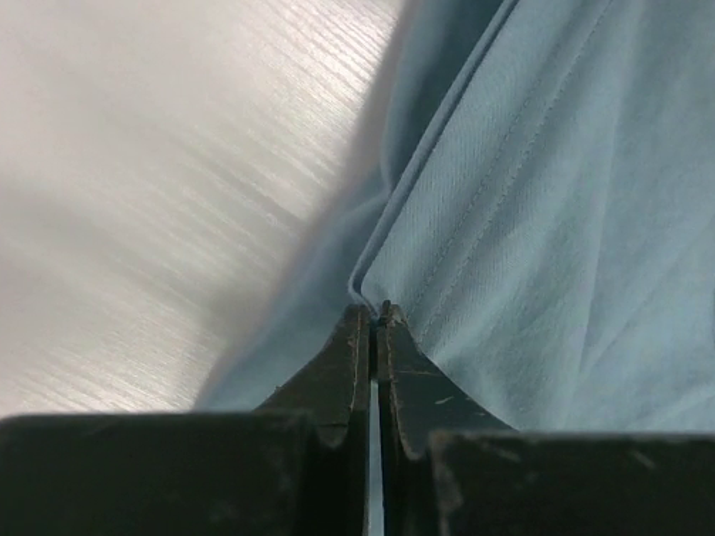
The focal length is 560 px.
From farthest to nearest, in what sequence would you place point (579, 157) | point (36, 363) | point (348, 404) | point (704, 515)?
point (579, 157) → point (36, 363) → point (348, 404) → point (704, 515)

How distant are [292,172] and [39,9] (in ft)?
0.26

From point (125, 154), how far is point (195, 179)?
20mm

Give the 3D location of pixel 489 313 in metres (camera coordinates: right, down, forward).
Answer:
(0.045, 0.015, 0.187)

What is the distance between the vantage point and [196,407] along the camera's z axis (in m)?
0.18

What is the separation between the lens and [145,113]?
6.22 inches

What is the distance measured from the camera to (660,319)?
0.23 m

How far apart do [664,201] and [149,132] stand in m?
0.19

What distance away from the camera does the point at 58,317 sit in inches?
6.39

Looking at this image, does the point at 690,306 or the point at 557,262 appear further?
the point at 690,306

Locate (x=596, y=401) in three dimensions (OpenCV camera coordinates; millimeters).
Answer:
(97, 54, 224)

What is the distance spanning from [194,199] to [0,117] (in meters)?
0.05

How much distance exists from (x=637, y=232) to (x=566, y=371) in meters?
0.06

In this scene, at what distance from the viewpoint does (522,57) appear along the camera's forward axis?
173mm

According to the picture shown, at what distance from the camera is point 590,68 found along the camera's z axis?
0.599 feet

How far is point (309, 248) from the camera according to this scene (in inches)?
7.09

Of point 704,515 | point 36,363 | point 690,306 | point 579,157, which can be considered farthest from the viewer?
point 690,306

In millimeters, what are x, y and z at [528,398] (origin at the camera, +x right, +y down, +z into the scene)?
(63, 48, 205)

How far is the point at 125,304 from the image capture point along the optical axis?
0.548 ft

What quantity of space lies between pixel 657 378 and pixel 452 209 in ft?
0.43

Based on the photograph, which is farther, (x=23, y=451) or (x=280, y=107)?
(x=280, y=107)

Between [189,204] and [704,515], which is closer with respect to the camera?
[704,515]

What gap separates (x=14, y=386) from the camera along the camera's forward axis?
163 millimetres
